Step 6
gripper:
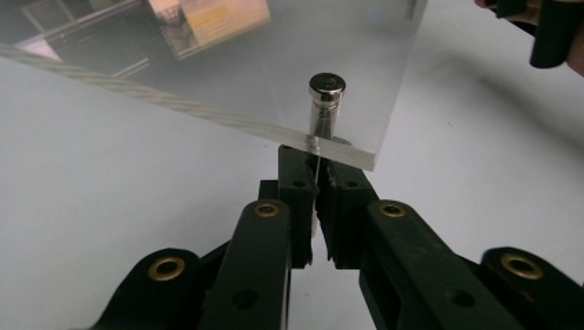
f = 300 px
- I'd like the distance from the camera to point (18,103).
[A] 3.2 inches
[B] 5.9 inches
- B
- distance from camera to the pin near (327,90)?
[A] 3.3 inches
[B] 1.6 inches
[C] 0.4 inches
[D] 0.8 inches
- A
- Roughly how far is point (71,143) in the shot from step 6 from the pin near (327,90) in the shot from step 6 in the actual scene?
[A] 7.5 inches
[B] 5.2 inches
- B
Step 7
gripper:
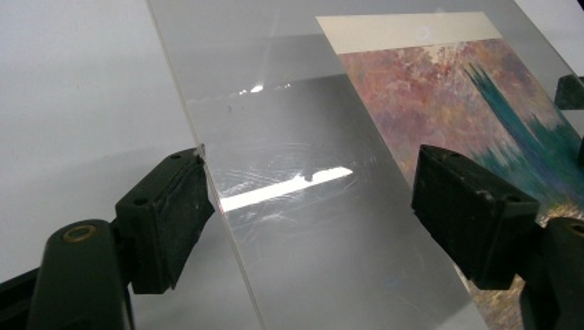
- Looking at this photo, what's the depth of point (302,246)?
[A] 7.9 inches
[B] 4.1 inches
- B
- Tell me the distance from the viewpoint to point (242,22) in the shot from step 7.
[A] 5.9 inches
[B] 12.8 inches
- A
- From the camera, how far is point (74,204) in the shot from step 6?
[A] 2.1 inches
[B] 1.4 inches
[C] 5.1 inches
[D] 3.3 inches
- C
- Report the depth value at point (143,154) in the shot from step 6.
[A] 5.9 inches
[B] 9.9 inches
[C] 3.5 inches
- A
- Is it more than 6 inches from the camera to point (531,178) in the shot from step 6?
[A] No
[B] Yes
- B
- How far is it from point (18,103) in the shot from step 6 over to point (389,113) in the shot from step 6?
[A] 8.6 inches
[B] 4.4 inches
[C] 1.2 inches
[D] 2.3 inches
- A
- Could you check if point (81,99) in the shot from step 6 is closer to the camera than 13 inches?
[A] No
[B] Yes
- B
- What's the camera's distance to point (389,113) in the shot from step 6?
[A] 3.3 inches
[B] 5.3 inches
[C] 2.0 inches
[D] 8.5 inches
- D
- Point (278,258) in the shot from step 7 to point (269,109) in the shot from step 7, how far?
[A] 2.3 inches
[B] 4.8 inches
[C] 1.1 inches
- A
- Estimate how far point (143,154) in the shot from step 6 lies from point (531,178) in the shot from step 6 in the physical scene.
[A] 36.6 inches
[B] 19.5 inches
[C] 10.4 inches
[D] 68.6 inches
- C
